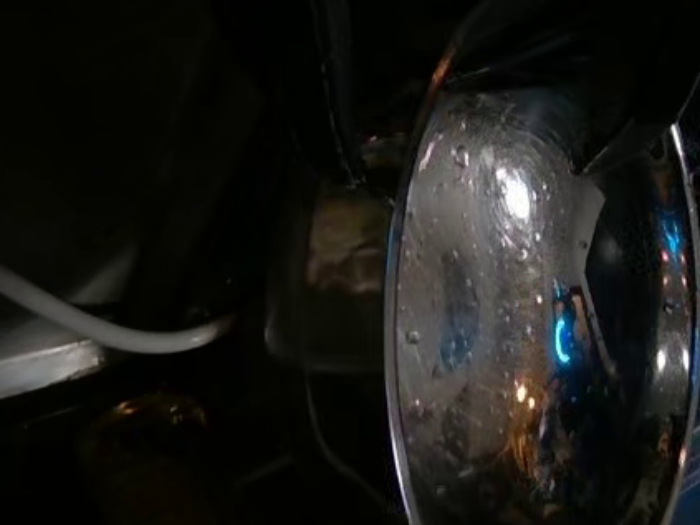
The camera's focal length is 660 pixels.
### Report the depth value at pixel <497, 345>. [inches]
7.5 inches

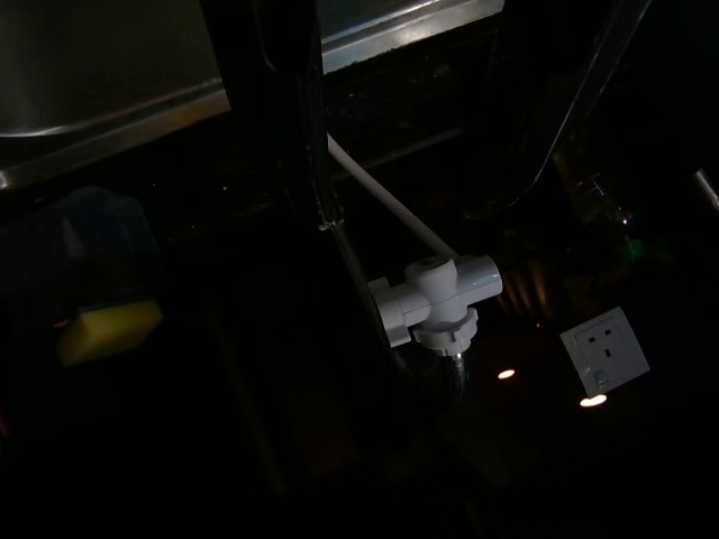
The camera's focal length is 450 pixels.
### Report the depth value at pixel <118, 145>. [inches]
15.1 inches

